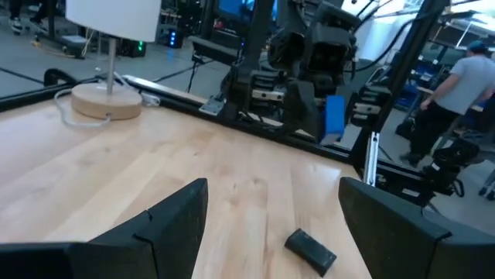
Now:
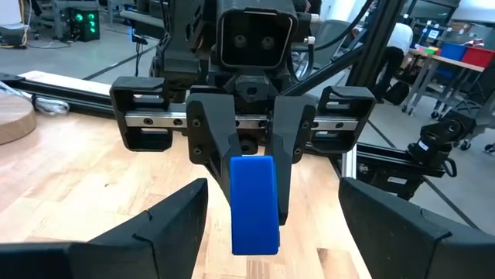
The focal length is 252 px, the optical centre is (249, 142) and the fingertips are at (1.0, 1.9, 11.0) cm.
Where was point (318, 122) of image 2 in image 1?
[357, 106]
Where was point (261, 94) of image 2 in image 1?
[327, 85]
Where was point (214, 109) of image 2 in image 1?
[304, 88]
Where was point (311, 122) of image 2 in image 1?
[353, 104]
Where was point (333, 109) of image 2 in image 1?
[365, 100]
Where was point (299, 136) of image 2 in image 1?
[347, 109]
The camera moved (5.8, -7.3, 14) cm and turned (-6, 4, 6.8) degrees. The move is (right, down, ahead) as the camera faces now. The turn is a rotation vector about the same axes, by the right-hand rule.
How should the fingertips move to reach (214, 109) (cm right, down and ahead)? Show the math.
Match in image 1: (304, 88)
Lens distortion: small
Without the rotation = (304, 88) rotated by (6, -4, -6.8) degrees = (279, 55)
Shift in x = 279 - 214 = 65 px
Pixels from centre = 279 - 249 = 30 px
Depth = (focal length * move right - pixels from centre * move ahead) / shift = (252 * 5.8 - 30 * 14) / 65 = (1461.6 - 420) / 65 = 1041.6 / 65 = 16.0 cm
Right of the camera = (x - centre x) * depth / focal length = (214 - 249) * 16.0 / 252 = -2.2 cm
Down from the camera = (y - centre y) * depth / focal length = (109 - 142) * 16.0 / 252 = -2.1 cm
From the fingertips = (right, down, depth) - fingertips = (-2.2, -2.1, 16.0) - (1.0, 1.9, 11.0) = (-3.2, -4.0, 5.0) cm
Between the fingers? no
